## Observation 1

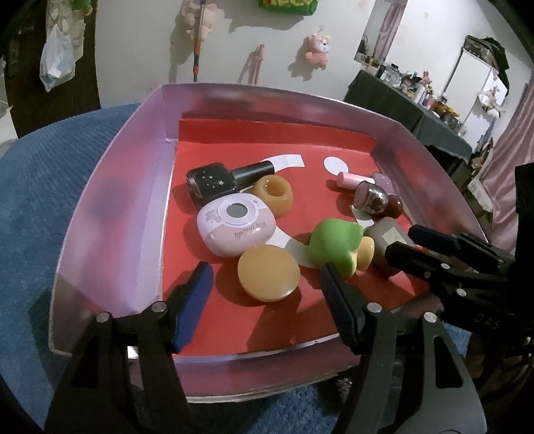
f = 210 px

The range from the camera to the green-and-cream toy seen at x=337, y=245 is 12.6 centimetres.
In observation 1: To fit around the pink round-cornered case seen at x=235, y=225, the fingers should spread 4.9 centimetres.
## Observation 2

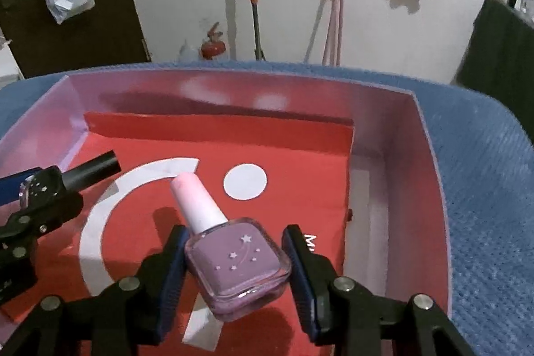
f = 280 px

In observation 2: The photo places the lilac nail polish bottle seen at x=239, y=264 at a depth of 9.7 centimetres.
